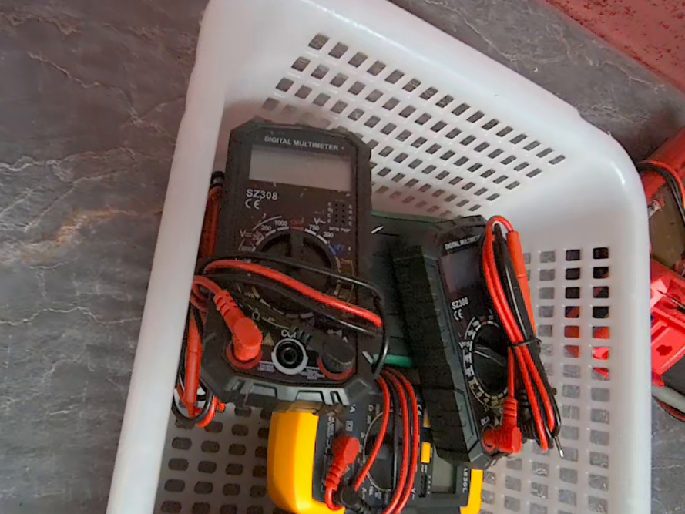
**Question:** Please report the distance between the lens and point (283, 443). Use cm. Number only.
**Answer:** 23.5

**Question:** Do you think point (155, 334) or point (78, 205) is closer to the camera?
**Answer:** point (155, 334)

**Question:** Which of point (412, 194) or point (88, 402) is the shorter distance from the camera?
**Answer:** point (88, 402)

